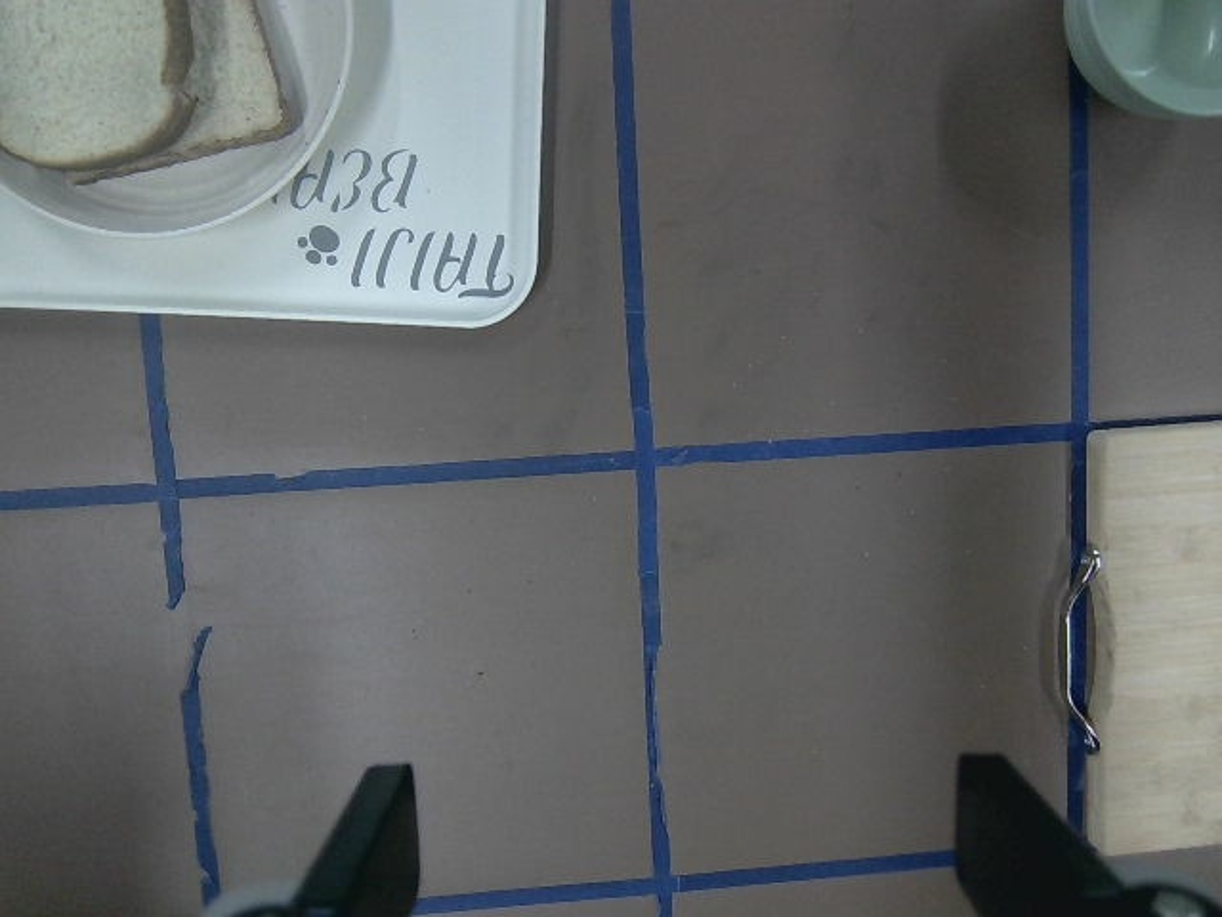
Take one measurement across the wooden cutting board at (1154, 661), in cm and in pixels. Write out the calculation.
Real size ≈ 23.5 cm
Endpoints: (1154, 428), (1154, 849)
Size in pixels = 849 - 428 = 421 px
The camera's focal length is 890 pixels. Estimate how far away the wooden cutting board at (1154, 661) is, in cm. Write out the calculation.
Distance = focal length * real size / size in pixels = 890 * 23.5 / 421 = 49.7 cm
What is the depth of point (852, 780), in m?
0.487
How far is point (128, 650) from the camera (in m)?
0.453
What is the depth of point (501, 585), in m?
0.464
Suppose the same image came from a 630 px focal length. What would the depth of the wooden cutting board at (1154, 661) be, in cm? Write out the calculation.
Distance = focal length * real size / size in pixels = 630 * 23.5 / 421 = 35.2 cm
